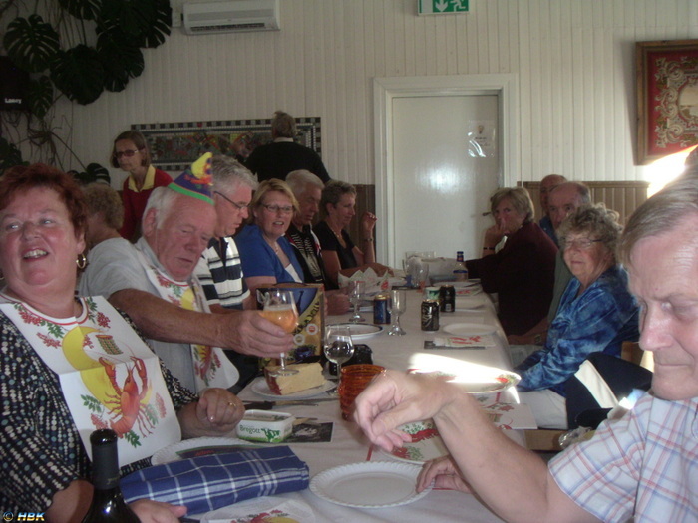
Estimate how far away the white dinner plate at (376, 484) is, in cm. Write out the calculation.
Edge pixels: (317, 495), (429, 490)
Actual span ≈ 21.1 cm
Span in the image = sqrt((429 - 317)^2 + (495 - 490)^2) = 112 px
Focal length ≈ 770 px
Depth = focal length * actual span / span in the image = 770 * 21.1 / 112 = 145.1 cm
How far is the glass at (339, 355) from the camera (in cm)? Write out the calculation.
Edge pixels: (338, 325), (338, 379)
Actual span ≈ 15.1 cm
Span in the image = 379 - 325 = 54 px
Depth = focal length * actual span / span in the image = 770 * 15.1 / 54 = 215.3 cm
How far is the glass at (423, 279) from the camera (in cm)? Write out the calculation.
Edge pixels: (423, 263), (423, 291)
Actual span ≈ 14.7 cm
Span in the image = 291 - 263 = 28 px
Depth = focal length * actual span / span in the image = 770 * 14.7 / 28 = 404.2 cm
